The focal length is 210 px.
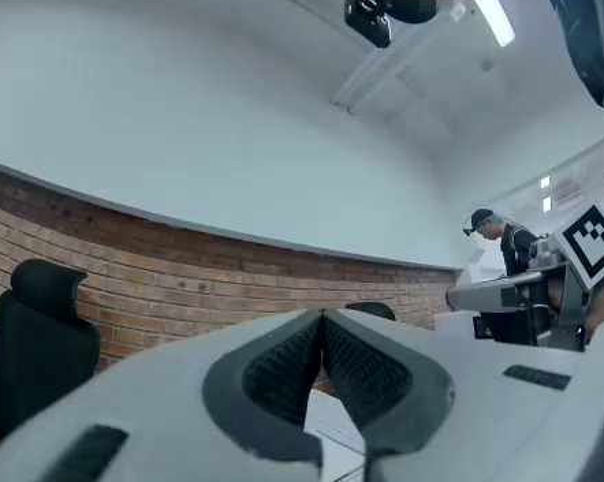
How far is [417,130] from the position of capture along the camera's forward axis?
210.4 cm

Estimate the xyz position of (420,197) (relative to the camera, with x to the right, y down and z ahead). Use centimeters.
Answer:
(116.3, -40.7, 180.4)

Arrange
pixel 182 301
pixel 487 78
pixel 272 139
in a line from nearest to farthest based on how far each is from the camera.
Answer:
pixel 182 301, pixel 272 139, pixel 487 78

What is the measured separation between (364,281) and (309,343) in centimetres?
129.2

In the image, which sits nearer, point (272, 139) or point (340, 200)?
point (272, 139)

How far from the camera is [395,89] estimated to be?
1.636 meters

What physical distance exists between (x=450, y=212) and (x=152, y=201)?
2.836m

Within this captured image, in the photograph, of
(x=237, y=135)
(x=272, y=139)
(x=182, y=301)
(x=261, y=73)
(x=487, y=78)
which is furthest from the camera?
(x=487, y=78)

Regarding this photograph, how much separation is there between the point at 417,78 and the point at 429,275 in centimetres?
198.7

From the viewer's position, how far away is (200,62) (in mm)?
927

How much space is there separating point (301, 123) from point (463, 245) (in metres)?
2.227

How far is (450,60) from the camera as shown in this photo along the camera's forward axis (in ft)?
4.060

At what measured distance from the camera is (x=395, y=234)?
140.6 centimetres

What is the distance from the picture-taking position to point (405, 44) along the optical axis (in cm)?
107.7

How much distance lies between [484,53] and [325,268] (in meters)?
2.548

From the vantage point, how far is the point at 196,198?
784mm

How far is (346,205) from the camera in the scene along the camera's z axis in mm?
1227

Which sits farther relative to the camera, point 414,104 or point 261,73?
point 414,104

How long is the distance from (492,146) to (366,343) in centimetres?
309.5

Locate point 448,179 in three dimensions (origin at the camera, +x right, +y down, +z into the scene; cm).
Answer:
(192.1, -75.6, 222.9)

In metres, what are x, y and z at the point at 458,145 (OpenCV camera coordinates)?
(2.108, -1.230, 2.129)

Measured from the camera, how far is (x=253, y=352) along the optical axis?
74 millimetres

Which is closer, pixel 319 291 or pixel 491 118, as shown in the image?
pixel 319 291
